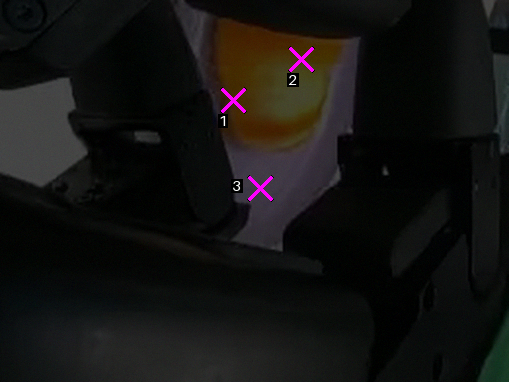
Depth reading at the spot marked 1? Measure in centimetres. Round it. about 36 cm
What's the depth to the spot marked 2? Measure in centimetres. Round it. about 36 cm
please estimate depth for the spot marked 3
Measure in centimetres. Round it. about 42 cm
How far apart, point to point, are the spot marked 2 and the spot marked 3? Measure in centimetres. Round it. about 9 cm
